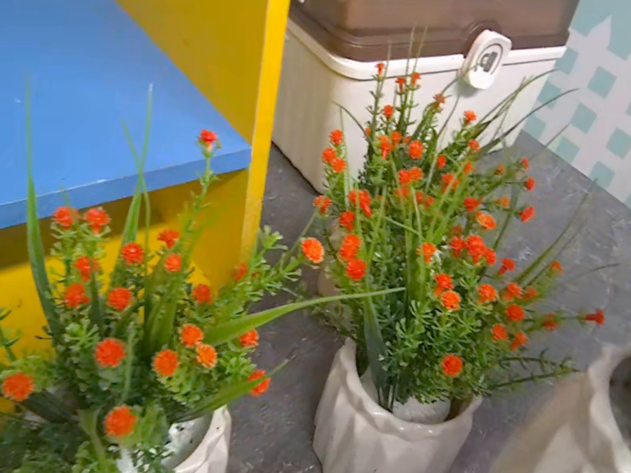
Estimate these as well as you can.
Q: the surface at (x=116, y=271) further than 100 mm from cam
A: yes
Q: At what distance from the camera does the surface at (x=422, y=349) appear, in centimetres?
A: 24.2 cm
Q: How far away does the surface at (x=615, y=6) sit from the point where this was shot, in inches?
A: 25.4 in
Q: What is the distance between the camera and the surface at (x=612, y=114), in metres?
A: 0.676 m
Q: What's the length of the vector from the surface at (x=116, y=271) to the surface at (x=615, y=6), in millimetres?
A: 681 mm
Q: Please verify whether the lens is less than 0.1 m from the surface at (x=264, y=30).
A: no
